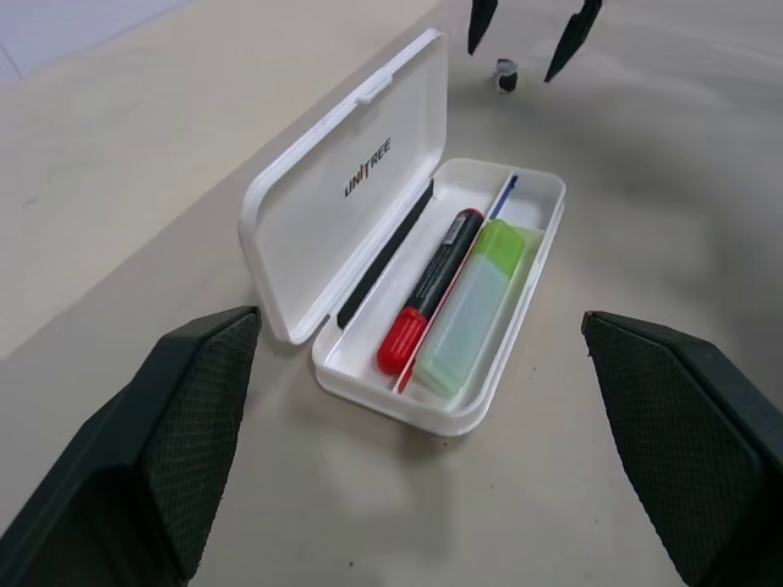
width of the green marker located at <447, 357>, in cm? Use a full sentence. The green marker located at <447, 357> measures 2.5 centimeters across.
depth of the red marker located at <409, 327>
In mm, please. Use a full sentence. Relative to the camera, the red marker located at <409, 327> sits at a depth of 235 millimeters.
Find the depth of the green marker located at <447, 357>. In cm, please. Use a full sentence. Along the camera's viewing axis, the green marker located at <447, 357> is 22.2 centimeters out.
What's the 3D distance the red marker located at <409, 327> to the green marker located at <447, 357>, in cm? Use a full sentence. distance from the red marker located at <409, 327> to the green marker located at <447, 357> is roughly 2.5 centimeters
